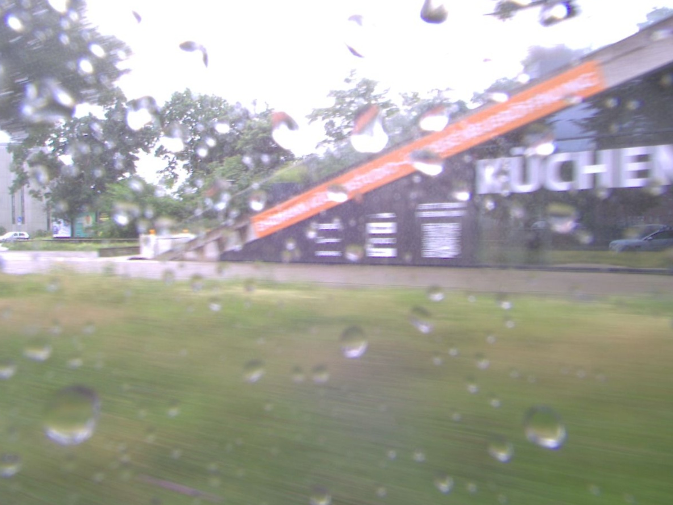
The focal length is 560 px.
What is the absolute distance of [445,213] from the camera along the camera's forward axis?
1669 centimetres

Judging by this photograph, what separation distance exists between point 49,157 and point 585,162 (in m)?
56.4

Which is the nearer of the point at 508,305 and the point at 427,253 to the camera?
the point at 508,305

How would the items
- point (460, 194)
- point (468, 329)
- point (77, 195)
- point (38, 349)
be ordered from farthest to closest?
point (77, 195), point (460, 194), point (468, 329), point (38, 349)

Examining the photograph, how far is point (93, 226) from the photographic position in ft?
166

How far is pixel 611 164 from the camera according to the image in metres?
14.2

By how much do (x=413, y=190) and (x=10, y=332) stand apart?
12.7 meters

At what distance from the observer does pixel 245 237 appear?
20.9 metres

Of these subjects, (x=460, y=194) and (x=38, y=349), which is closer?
(x=38, y=349)

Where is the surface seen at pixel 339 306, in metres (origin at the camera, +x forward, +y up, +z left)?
(8.50, -0.79, -0.04)

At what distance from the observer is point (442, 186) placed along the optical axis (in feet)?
54.7

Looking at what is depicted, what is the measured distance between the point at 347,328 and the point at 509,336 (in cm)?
190

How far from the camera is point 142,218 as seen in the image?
48.8m

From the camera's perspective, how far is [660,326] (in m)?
6.03

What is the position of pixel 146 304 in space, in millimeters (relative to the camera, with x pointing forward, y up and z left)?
(8496, -772, 2934)

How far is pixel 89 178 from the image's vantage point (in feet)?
183

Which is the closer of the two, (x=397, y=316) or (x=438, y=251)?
(x=397, y=316)

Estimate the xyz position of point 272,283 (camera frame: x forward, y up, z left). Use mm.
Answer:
(10999, -588, 1261)

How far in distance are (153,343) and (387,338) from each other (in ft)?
8.31

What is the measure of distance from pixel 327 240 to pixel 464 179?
5042mm

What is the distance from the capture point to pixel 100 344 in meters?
6.17

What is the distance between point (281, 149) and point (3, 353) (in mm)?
50681

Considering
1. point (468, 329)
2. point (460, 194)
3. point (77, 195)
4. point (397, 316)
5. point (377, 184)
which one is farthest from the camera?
point (77, 195)
